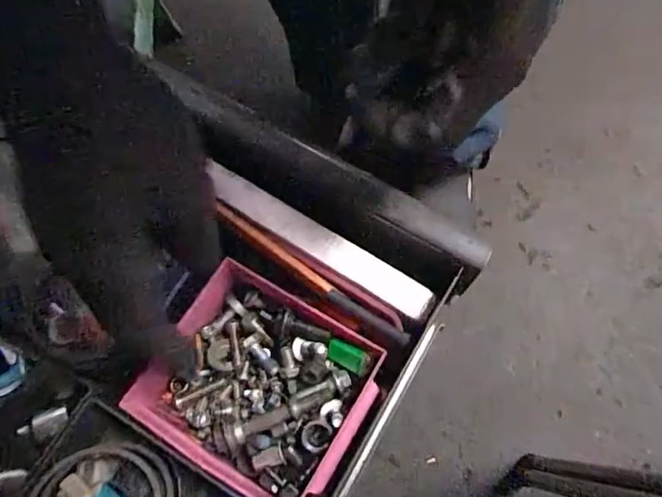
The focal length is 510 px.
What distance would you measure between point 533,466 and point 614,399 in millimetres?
159

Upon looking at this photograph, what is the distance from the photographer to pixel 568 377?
71.9 centimetres

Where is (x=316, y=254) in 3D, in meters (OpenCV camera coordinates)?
(-0.009, 0.004, 0.332)

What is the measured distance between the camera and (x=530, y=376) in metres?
0.722

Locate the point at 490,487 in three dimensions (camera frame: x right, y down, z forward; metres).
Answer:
(0.215, 0.322, 0.672)

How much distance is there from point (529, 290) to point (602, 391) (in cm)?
17.3

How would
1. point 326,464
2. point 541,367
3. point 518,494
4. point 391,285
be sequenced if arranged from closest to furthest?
point 326,464, point 391,285, point 518,494, point 541,367

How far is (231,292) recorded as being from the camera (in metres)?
0.345

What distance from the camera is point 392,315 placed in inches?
12.51

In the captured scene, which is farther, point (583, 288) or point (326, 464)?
point (583, 288)

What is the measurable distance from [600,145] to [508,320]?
34.2cm

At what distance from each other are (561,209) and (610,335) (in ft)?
0.686

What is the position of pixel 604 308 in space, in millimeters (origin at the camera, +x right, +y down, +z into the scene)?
(415, 91, 747)

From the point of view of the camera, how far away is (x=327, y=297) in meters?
0.326

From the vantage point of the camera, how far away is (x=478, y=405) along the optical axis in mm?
723

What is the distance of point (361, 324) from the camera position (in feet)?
1.045

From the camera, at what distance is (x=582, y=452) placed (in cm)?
67.4

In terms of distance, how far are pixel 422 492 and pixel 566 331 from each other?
1.035 ft

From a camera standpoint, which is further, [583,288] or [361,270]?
[583,288]

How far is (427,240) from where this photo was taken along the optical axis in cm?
31.1

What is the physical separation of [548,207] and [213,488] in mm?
686

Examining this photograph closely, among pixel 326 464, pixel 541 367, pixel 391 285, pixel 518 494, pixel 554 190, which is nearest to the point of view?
pixel 326 464

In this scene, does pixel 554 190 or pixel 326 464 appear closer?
pixel 326 464
